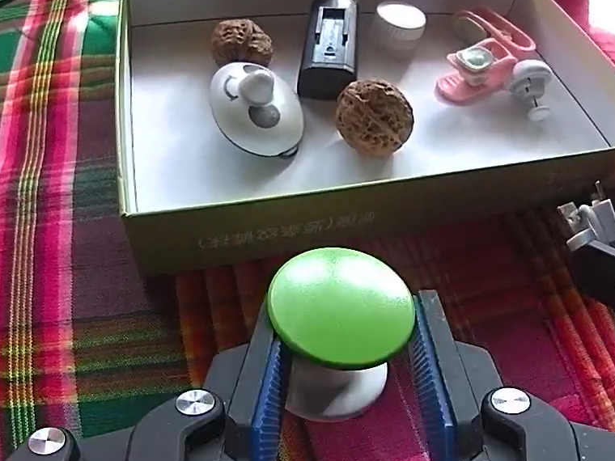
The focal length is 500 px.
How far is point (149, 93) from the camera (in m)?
0.206
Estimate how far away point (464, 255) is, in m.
0.187
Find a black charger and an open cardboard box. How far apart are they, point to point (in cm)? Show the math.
Black charger: at (328, 47), depth: about 21.7 cm
Open cardboard box: at (268, 233), depth: about 15.5 cm
Gap in the image plane: about 7.7 cm
Depth gap = 21.7 - 15.5 = 6.2 cm
Straight-line distance = sqrt(gap in the image plane^2 + depth gap^2) = sqrt(7.7^2 + 6.2^2) = 9.9 cm
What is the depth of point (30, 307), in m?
0.139
